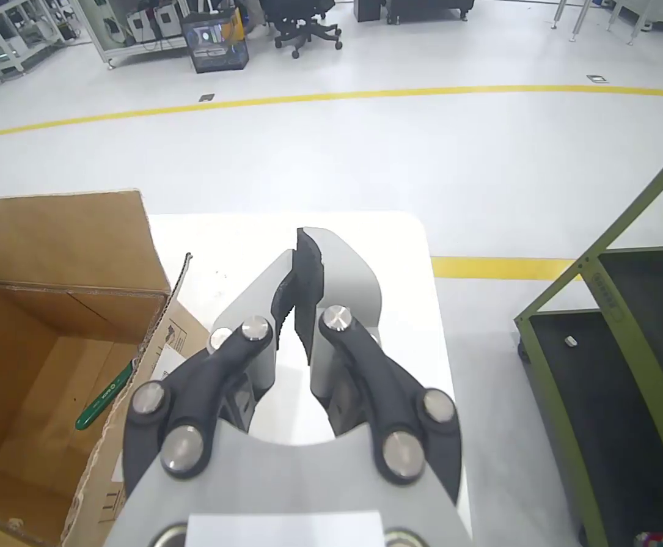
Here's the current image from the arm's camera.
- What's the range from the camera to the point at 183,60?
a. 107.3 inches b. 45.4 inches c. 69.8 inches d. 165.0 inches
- a
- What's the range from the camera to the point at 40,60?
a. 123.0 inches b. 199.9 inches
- a
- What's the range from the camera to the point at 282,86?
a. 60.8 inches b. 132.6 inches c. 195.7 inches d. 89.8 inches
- d
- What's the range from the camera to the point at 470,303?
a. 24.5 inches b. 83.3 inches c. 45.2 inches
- c
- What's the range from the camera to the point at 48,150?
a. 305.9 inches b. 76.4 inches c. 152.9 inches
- b
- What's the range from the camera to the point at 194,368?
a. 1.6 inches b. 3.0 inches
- b
